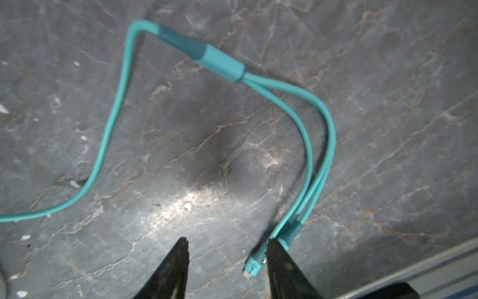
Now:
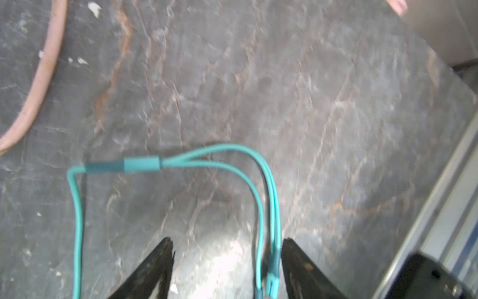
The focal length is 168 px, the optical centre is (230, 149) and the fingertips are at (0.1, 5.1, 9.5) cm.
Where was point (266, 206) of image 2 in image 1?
[310, 180]
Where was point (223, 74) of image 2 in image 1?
[352, 0]
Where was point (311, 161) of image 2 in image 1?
[376, 161]
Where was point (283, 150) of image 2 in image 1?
[358, 134]
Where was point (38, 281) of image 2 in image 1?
[62, 135]
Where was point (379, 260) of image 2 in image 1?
[371, 272]
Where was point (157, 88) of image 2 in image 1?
out of view
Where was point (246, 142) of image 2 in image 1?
[327, 103]
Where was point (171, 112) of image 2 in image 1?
[267, 17]
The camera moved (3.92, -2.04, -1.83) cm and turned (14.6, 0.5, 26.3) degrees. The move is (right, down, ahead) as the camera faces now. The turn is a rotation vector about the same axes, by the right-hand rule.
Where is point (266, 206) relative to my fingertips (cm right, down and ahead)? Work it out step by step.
Match in image 1: (310, 180)
Lens distortion: small
With the camera's turn undone = (310, 180) rotated by (-14.6, -0.5, -26.3) degrees = (328, 184)
Disparity in x = 328 − 266 = 62 px
Pixels from centre = 328 − 230 = 98 px
Depth = (focal length × move right − pixels from centre × move ahead) / disparity = (168 × 3.92 − 98 × (-1.83)) / 62 = (658.56 − (-179.34)) / 62 = 837.9 / 62 = 13.5 cm
Right of the camera ≈ 2.9 cm
Down from the camera ≈ 4.3 cm
Offset = (right, down, depth) − fingertips = (2.9, 4.3, 13.5) − (0.1, 5.1, 9.5) = (2.8, -0.8, 4.0) cm
Between the fingers? no
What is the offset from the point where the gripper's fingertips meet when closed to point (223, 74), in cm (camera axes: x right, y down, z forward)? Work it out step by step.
Match in image 1: (352, 0)
Lens distortion: small, but non-square pixels can throw off triangulation
Depth ≈ 13.9 cm
Right of the camera ≈ -0.6 cm
Down from the camera ≈ -5.8 cm
Offset = (right, down, depth) − fingertips = (-0.6, -5.8, 13.9) − (0.1, 5.1, 9.5) = (-0.7, -10.9, 4.4) cm
Between the fingers? no
